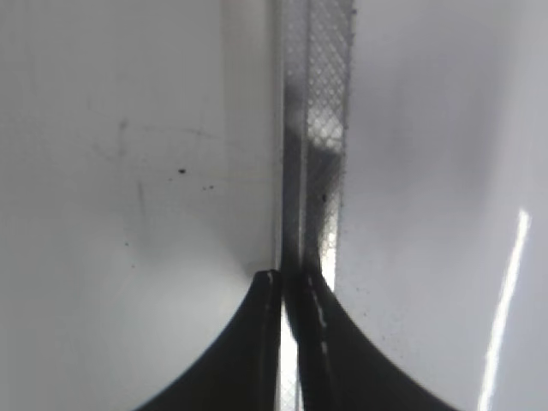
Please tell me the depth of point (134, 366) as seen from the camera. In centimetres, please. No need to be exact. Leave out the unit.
13
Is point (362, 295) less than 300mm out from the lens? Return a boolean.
true
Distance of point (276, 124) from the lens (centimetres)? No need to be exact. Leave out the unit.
11
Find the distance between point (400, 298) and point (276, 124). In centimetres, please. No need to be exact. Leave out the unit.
6
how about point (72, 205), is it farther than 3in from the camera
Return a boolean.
true
